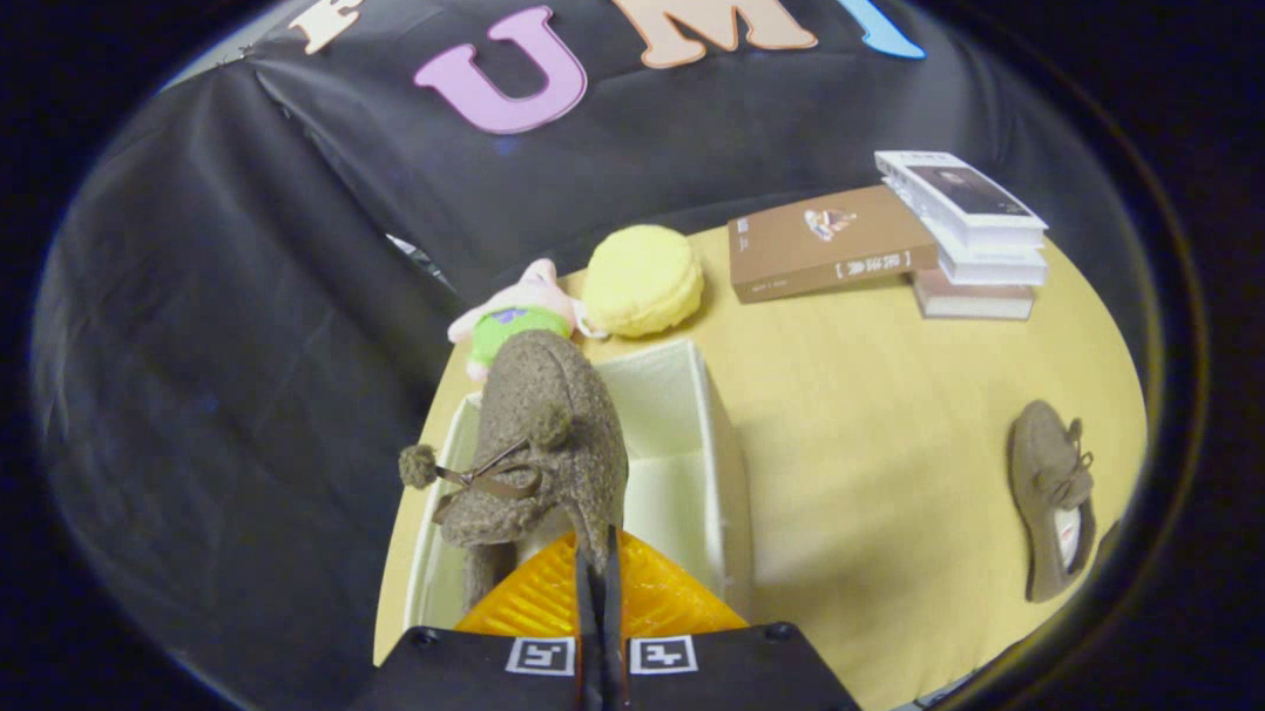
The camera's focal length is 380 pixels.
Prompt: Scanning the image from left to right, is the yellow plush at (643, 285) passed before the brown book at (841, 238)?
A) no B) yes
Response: B)

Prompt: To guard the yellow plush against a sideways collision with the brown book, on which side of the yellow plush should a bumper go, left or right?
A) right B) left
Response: A)

